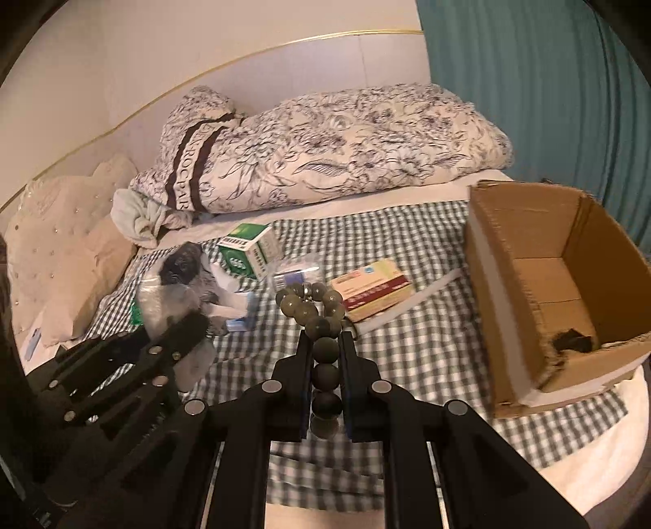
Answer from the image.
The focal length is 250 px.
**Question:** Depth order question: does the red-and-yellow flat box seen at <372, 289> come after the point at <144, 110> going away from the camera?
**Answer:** nope

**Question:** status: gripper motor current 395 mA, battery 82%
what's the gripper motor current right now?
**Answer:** the gripper motor current is 395 mA.

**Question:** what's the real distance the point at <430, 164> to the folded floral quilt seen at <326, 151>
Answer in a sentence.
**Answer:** I get 27.1cm.

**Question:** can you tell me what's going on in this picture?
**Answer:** a black gripper is holding a string of dark round beads over a bed with a checkered cloth, a few small boxes, an open cardboard box and floral bedding on it.

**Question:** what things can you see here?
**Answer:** beaded bracelet, black gripper, cardboard box, small boxes, plastic bag, checkered cloth, floral bedding, pillows, teal curtain

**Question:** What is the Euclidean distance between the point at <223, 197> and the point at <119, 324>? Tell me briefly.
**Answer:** ~41.8cm

